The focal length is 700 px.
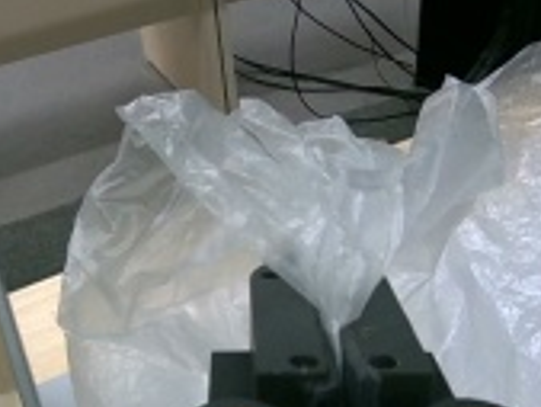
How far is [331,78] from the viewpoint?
2010 mm

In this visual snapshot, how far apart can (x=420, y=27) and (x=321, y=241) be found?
4.745ft

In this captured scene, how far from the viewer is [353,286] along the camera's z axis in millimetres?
106

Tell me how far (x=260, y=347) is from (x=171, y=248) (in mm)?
75

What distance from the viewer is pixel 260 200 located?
13.4 centimetres

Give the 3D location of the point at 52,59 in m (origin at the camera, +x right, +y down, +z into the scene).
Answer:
(-0.713, -0.467, 2.305)

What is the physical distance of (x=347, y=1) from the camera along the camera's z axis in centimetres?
178.4

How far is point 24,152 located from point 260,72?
2.315 ft

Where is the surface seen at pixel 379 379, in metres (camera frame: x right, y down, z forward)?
(0.012, 0.020, 0.077)

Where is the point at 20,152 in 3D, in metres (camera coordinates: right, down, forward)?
(-0.666, -0.134, 1.854)

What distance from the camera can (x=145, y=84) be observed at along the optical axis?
2117mm

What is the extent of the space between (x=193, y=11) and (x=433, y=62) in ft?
1.806

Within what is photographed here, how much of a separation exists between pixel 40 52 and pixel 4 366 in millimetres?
1314

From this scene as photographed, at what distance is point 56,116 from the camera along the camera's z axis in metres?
1.992

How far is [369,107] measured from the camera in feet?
6.123

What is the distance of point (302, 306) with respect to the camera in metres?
0.102

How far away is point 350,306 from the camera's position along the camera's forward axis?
101 millimetres

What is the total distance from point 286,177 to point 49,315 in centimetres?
27.5

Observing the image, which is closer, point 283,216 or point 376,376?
point 376,376
